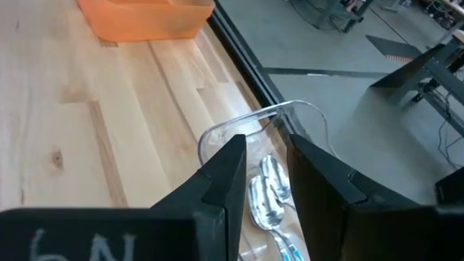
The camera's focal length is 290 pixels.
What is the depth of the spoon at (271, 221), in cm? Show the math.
Actual size ≈ 3.1 cm
Edge pixels: (259, 228), (283, 216)
Size in the image = √((283 − 259)² + (228 − 216)²) = 27 px
Depth = focal length × actual size / size in the image = 290 × 3.1 / 27 = 33.3 cm
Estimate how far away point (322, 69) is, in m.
2.642
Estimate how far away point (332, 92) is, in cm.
243.0
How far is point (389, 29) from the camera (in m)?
4.720
